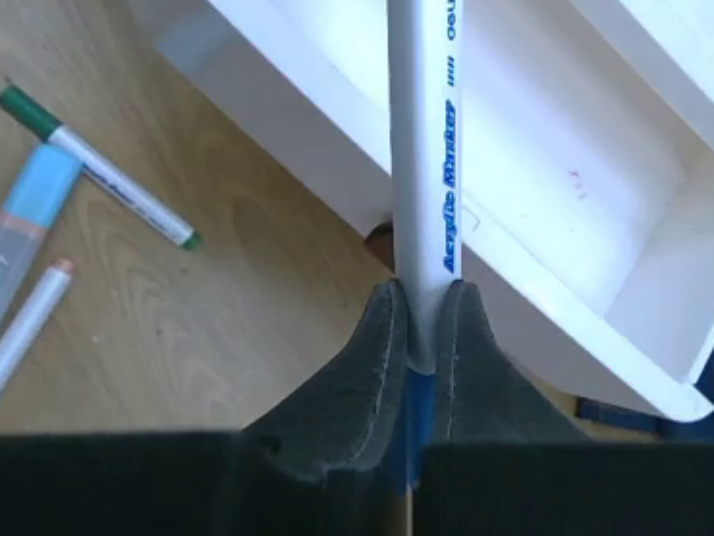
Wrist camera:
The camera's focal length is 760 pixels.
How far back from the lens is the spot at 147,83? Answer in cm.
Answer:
Approx. 43.3cm.
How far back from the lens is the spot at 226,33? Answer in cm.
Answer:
Approx. 23.0cm.
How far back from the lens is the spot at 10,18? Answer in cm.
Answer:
Approx. 40.8cm.
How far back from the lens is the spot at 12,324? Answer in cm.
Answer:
Approx. 40.3cm.
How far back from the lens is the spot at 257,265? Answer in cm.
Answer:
Approx. 45.5cm.
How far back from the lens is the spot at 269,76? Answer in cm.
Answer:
Approx. 23.6cm.
